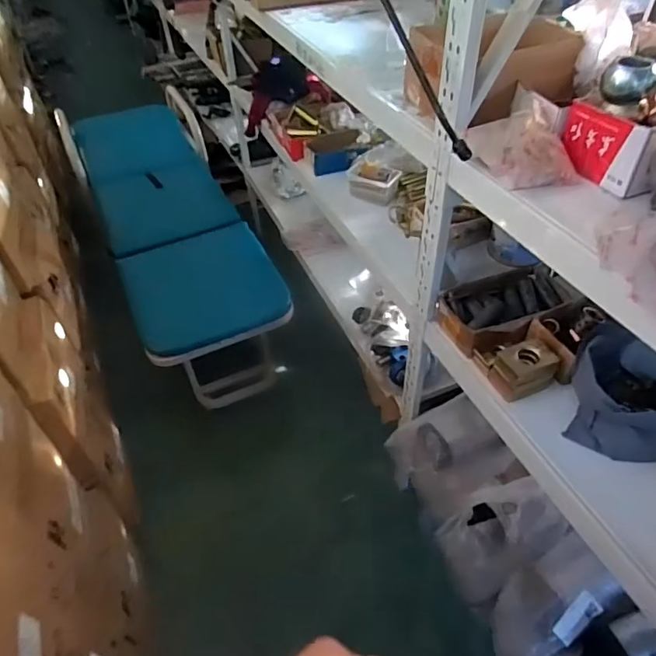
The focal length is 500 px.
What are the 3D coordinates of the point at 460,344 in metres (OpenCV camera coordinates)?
(0.244, 0.031, 0.916)

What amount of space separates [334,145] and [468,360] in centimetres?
73.0

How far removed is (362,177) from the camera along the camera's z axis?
4.163 feet

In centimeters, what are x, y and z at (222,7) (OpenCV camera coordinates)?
(-33.9, -103.2, 160.3)

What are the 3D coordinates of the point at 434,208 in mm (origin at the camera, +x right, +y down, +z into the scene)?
(174, -194, 811)

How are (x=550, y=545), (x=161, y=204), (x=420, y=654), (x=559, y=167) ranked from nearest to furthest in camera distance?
(x=559, y=167), (x=550, y=545), (x=420, y=654), (x=161, y=204)

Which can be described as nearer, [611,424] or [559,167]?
[559,167]

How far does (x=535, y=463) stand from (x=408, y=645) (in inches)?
32.22

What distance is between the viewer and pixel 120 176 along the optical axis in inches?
77.70

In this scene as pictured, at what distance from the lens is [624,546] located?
2.240ft

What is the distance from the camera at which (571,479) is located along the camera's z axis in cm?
76.2

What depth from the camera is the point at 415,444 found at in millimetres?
1146

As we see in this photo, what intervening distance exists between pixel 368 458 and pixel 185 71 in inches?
81.43

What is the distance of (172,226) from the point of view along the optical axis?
5.800ft

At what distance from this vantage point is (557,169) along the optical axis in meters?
0.658

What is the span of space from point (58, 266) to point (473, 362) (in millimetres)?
1118

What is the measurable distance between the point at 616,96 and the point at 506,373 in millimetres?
422

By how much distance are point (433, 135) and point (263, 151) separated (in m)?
1.385

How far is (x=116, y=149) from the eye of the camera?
2077 millimetres

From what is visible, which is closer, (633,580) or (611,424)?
(633,580)

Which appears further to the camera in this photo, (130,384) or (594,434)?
(130,384)

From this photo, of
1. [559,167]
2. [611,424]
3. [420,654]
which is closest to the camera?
[559,167]

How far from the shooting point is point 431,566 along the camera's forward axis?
130.9 centimetres
